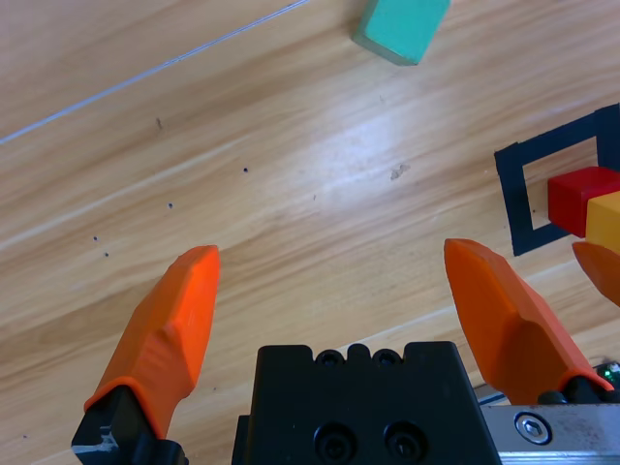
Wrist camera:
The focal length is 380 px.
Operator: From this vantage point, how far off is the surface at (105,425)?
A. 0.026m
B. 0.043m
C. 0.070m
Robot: C.
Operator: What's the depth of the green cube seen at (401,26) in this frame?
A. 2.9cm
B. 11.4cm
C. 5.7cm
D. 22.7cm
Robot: D.
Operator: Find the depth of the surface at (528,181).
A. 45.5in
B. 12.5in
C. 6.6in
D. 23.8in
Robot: B.
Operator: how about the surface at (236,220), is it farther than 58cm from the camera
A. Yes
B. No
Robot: B.
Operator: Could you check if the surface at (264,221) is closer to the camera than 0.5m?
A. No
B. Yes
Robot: B.
